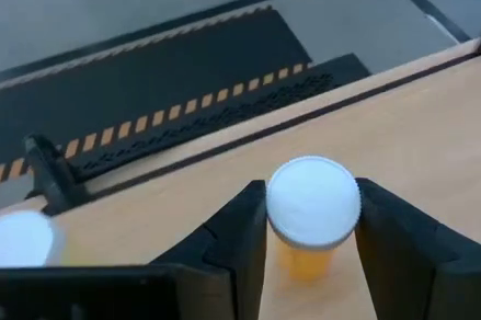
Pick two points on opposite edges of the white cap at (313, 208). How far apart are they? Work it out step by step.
Real span ≈ 2.7 cm
Endpoints: (313, 156), (313, 248)
Apparent span = 248 - 156 = 92 px
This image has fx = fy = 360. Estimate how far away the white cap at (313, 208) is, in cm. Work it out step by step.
Depth = focal length · real span / apparent span = 360 · 2.7 / 92 = 10.6 cm
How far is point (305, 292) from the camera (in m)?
0.145
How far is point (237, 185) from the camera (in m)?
0.175
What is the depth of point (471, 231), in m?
0.157
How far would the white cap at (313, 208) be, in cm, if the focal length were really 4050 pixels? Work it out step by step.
Depth = focal length · real span / apparent span = 4050 · 2.7 / 92 = 118.9 cm
